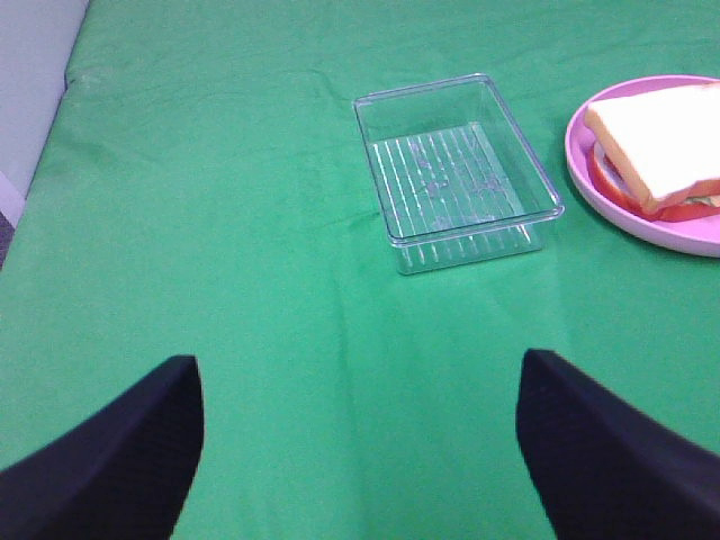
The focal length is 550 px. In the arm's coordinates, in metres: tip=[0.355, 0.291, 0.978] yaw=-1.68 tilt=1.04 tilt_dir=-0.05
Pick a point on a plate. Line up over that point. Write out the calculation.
Plate: pixel (695, 236)
Spot straight below the gripper: below the picture
Error right in the picture ~ 0.229 m
Error up in the picture ~ 0.210 m
Picture right, in the arm's axes = (cos(yaw), sin(yaw)) = (cos(-1.68), sin(-1.68)) = (-0.109, -0.994)
Picture up, in the arm's axes = (-sin(yaw), cos(yaw)) = (0.994, -0.109)
Move = error right * picture right + error up * picture up = 0.229 * (-0.109, -0.994) + 0.210 * (0.994, -0.109) = (0.184, -0.251) m
Goal = tip + move = (0.355, 0.291) + (0.184, -0.251) = (0.539, 0.040) m
Length of the move = sqrt(0.184**2 + (-0.251)**2) = 0.311 m
Already lined up (within 0.02 m)? 0.311 >= 0.02, so no
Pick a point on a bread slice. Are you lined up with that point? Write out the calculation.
Bread slice: pixel (658, 135)
Spot straight below the gripper: below the picture
Error right in the picture ~ 0.227 m
Error up in the picture ~ 0.302 m
Picture right, in the arm's axes = (cos(yaw), sin(yaw)) = (cos(-1.68), sin(-1.68)) = (-0.109, -0.994)
Picture up, in the arm's axes = (-sin(yaw), cos(yaw)) = (0.994, -0.109)
Move = error right * picture right + error up * picture up = 0.227 * (-0.109, -0.994) + 0.302 * (0.994, -0.109) = (0.275, -0.259) m
Goal = tip + move = (0.355, 0.291) + (0.275, -0.259) = (0.630, 0.032) m
Length of the move = sqrt(0.275**2 + (-0.259)**2) = 0.378 m
Lined up (within 0.02 m)? 0.378 >= 0.02, so no
